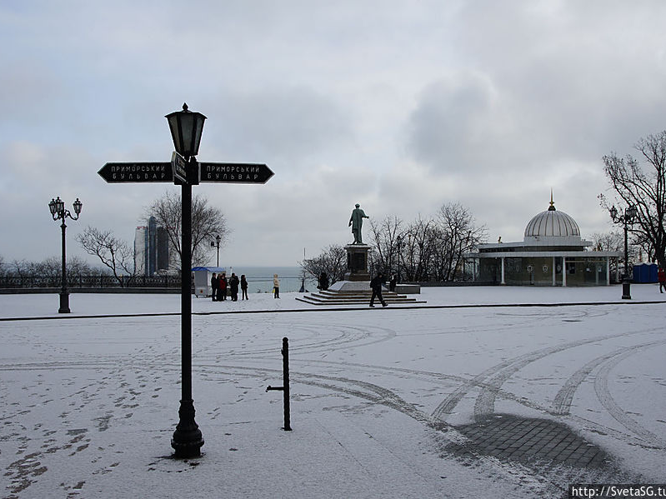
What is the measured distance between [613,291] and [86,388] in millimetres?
40192

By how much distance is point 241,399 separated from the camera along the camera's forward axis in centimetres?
817

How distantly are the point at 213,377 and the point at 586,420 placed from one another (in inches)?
232

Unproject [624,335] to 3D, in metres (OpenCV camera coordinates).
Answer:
(7.76, 2.29, 15.14)

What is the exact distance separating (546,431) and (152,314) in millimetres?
19564

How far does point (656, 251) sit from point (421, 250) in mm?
22090

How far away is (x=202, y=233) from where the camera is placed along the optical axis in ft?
190

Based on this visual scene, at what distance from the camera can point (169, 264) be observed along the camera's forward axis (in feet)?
221

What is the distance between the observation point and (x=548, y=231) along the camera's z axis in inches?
2107

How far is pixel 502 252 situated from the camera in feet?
171

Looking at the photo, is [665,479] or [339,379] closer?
[665,479]

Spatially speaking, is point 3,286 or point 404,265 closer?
point 3,286

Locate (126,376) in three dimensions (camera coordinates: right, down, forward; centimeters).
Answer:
(-356, 220, 995)

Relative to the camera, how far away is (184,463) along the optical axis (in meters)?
5.51

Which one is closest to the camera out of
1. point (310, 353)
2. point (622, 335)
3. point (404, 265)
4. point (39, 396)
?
point (39, 396)

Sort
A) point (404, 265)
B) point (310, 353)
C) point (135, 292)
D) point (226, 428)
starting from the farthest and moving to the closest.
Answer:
point (404, 265) > point (135, 292) > point (310, 353) > point (226, 428)

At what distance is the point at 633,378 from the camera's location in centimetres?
931

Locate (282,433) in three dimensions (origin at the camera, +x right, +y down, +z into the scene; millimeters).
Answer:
(-561, 2069, 6456)

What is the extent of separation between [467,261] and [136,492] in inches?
2169

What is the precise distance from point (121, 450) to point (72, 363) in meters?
6.27

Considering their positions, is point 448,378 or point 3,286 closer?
point 448,378

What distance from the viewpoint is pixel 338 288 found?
32.7 metres

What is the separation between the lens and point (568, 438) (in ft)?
20.4
